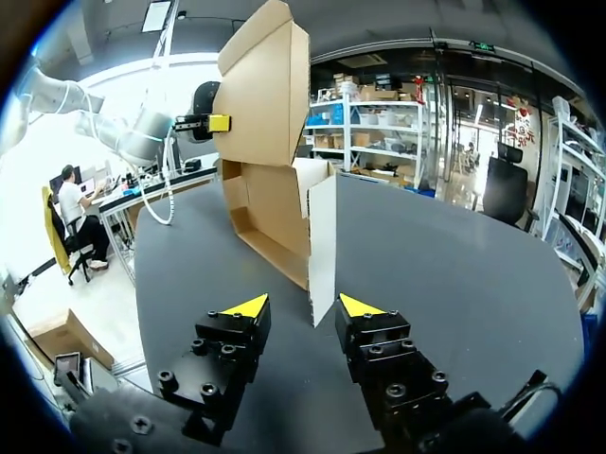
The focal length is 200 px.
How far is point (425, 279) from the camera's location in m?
0.215

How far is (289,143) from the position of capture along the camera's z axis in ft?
0.479

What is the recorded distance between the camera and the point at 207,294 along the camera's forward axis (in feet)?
0.687

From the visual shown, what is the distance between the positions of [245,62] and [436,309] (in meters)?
0.358

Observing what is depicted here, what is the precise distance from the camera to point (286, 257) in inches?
10.89

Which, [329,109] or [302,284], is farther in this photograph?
[329,109]

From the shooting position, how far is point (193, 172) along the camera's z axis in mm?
1249

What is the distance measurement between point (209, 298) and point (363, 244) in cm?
23.0

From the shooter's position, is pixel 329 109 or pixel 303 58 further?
pixel 329 109

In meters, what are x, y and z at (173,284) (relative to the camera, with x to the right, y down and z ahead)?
(-0.178, 0.077, 0.220)

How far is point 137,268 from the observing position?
0.802 feet

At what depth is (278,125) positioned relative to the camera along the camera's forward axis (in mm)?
152

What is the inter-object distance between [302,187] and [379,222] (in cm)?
25.7

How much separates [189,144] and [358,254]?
123.62 inches

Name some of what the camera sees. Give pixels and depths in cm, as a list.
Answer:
- box [270, 214]: 30.2 cm

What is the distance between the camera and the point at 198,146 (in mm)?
2549

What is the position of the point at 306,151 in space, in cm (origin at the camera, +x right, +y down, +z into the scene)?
(1.5, -99.2, 249.7)

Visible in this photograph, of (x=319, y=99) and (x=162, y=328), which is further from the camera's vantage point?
(x=319, y=99)
